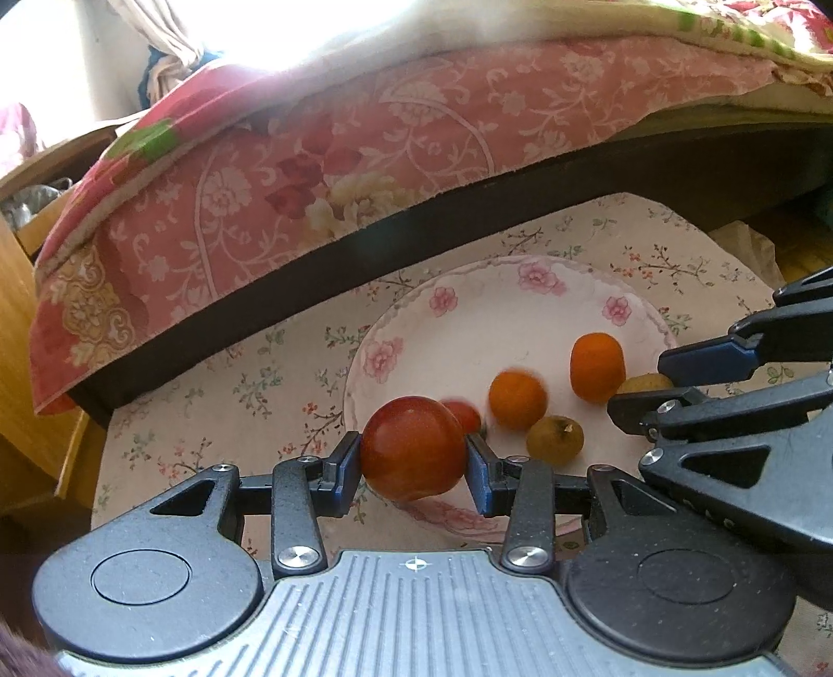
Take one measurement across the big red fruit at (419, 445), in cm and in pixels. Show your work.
Real span ≈ 3.8 cm
Endpoints: (414, 499), (425, 396)
Span in the image = √((425 - 414)² + (499 - 396)²) = 104 px
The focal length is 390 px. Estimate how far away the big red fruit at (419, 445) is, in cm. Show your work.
Depth = focal length × real span / span in the image = 390 × 3.8 / 104 = 14.2 cm
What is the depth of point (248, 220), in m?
0.27
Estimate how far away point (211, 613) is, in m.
0.04
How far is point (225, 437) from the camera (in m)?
0.26
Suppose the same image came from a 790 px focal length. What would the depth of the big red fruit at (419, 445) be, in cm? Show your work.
Depth = focal length × real span / span in the image = 790 × 3.8 / 104 = 28.9 cm
